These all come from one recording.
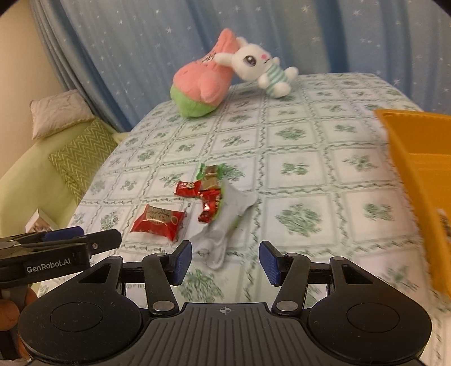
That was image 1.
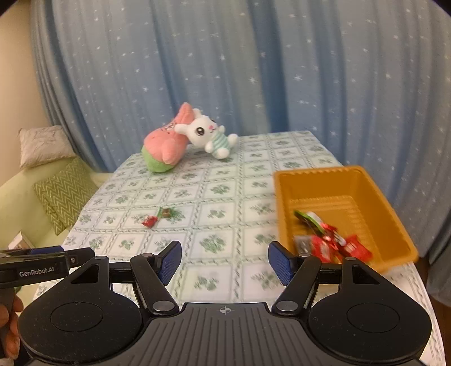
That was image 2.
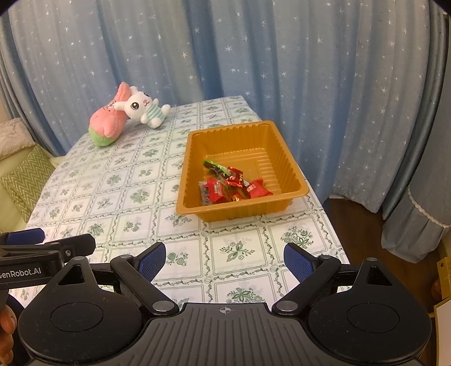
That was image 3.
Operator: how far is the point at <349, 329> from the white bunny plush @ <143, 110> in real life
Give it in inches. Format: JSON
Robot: {"result_in": 29.6}
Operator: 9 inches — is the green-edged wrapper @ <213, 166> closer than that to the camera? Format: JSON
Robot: {"result": false}
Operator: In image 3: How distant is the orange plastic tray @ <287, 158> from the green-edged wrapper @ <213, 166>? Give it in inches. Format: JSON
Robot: {"result_in": 6.1}
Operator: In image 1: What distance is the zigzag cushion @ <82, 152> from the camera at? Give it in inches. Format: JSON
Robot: {"result_in": 37.6}
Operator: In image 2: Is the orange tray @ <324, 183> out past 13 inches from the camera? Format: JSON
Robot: {"result": true}
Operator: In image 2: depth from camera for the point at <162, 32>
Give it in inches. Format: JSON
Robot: {"result_in": 29.1}
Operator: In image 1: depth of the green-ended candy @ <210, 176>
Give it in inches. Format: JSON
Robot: {"result_in": 12.0}
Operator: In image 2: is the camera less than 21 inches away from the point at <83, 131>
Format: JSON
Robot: {"result": false}
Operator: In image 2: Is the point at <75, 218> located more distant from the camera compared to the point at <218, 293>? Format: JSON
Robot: {"result": true}
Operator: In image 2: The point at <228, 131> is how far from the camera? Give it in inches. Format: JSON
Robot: {"result_in": 36.3}
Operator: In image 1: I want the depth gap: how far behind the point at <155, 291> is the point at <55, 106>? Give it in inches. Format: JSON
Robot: {"result_in": 32.9}
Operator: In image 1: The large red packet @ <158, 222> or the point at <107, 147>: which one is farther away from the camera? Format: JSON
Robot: {"result": "point at <107, 147>"}
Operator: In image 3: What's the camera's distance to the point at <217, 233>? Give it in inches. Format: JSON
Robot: {"result_in": 14.1}
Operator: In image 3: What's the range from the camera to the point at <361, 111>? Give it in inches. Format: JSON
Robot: {"result_in": 33.3}
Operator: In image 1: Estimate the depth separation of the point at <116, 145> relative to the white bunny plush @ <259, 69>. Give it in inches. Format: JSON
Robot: {"result_in": 28.0}
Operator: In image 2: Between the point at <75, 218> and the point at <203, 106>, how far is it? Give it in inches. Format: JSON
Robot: {"result_in": 39.2}
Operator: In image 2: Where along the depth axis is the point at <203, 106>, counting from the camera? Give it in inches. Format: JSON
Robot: {"result_in": 34.4}
